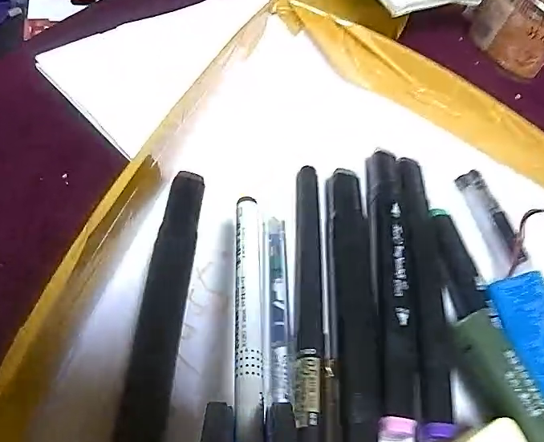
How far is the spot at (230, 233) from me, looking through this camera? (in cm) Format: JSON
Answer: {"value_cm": 18.6}
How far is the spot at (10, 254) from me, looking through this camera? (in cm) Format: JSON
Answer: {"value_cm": 16.0}
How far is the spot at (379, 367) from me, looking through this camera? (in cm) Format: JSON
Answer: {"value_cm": 16.1}
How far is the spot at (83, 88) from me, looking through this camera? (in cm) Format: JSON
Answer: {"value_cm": 21.8}
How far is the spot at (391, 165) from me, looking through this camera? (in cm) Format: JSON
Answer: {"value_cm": 23.3}
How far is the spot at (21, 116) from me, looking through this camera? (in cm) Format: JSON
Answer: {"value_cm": 20.0}
